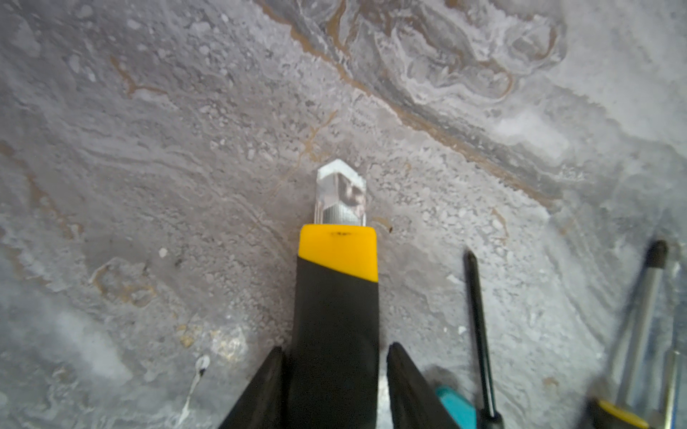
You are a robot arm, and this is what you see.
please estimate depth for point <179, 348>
about 3.7 in

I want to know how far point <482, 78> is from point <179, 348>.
about 6.3 in

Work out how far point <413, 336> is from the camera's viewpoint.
about 4.1 in

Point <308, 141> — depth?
about 3.7 in

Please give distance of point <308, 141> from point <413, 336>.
about 3.5 in

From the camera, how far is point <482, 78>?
about 4.0 in

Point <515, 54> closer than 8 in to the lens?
yes

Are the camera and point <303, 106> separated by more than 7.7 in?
no

